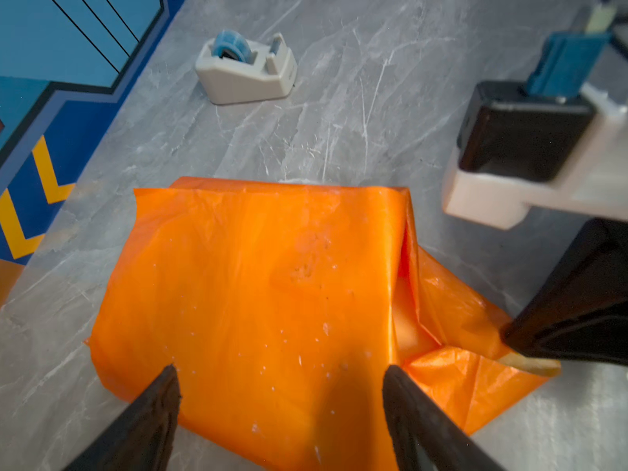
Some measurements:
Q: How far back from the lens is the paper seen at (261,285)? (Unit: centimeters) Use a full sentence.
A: Measured from the camera, the paper seen at (261,285) is 14.2 centimeters away.
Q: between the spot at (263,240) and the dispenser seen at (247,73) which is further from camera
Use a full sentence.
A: Ranking the spot at (263,240) and the dispenser seen at (247,73) by depth, the farther comes out as the dispenser seen at (247,73).
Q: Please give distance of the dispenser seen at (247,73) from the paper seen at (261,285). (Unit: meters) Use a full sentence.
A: The actual distance between the dispenser seen at (247,73) and the paper seen at (261,285) is close to 0.259 meters.
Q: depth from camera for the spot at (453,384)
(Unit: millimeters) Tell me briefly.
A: The depth of the spot at (453,384) is 169 millimeters.
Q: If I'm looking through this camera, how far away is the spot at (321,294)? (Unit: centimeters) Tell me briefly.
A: The spot at (321,294) is at a depth of 13.1 centimeters.
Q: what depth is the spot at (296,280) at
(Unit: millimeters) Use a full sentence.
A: The range from the camera to the spot at (296,280) is 137 millimeters.
